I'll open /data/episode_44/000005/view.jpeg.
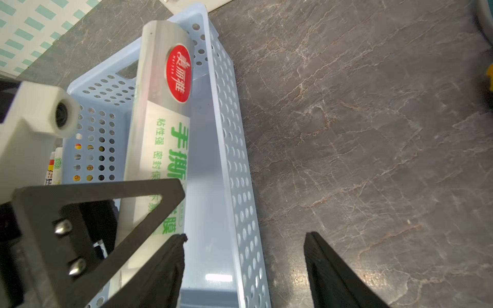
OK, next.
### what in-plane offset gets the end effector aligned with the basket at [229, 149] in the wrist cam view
1.4 centimeters to the left and 1.6 centimeters up

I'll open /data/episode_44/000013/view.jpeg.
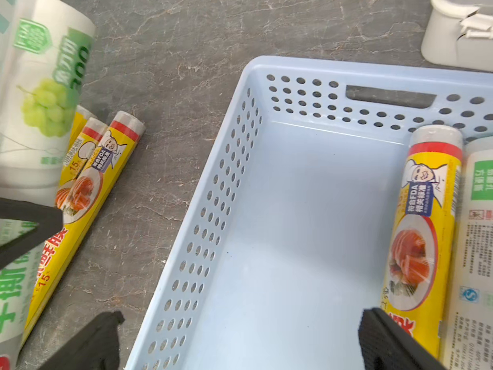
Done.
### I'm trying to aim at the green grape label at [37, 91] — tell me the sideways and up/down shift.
12.1 centimeters to the left and 5.9 centimeters up

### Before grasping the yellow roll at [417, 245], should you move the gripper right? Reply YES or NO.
YES

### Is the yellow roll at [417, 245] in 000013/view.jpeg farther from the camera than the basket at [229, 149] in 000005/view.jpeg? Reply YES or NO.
YES

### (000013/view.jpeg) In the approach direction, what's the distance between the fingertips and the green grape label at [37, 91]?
approximately 10.2 centimeters

